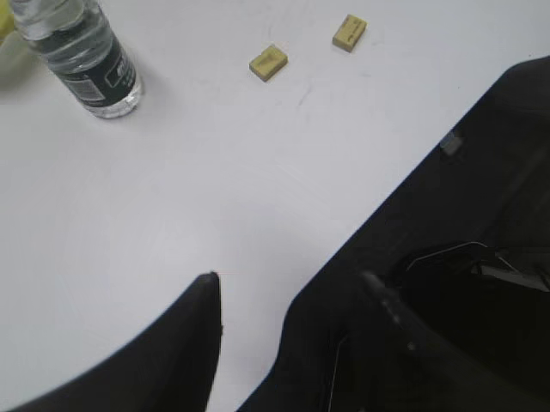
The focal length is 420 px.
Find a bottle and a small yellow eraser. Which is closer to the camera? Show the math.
Bottle: pixel (67, 32), depth: about 29.7 cm
Small yellow eraser: pixel (352, 29), depth: about 41.1 cm
Depths: 29.7 < 41.1
Answer: bottle
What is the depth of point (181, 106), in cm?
40.2
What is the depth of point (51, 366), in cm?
32.6
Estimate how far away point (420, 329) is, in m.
0.088
